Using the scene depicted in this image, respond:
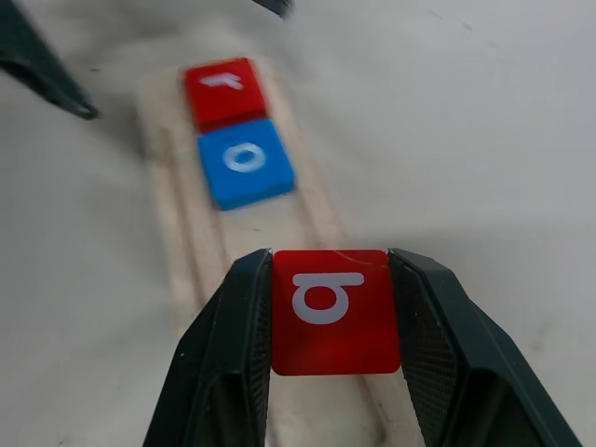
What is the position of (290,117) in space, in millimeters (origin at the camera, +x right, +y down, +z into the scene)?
(-1, -45, 156)

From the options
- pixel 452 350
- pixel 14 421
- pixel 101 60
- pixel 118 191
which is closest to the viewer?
pixel 452 350

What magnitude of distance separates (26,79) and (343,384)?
121 mm

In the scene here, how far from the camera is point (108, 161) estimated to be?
14.4 centimetres

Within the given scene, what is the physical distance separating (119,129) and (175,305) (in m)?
0.081

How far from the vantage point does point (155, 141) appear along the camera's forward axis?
146mm

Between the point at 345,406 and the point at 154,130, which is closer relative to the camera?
the point at 345,406

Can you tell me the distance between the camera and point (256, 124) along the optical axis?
0.143m

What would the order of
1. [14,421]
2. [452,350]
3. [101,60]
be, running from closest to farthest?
[452,350]
[14,421]
[101,60]

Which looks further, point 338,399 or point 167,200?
point 167,200

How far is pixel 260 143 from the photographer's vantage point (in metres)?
0.138

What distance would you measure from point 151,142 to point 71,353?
0.081 meters

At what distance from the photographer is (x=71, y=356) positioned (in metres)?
0.112

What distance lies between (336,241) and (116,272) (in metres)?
0.076

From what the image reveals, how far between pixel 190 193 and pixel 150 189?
17mm

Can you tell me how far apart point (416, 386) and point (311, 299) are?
30mm

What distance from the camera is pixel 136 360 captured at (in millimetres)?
112

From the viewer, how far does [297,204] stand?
0.444ft

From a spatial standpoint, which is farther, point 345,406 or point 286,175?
point 286,175

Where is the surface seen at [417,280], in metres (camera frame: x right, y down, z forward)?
(0.026, 0.012, 0.078)

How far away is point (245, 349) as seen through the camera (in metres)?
0.061

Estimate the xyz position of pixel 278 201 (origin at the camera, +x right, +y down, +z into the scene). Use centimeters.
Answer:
(-0.5, -0.8, 13.6)

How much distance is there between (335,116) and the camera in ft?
0.516
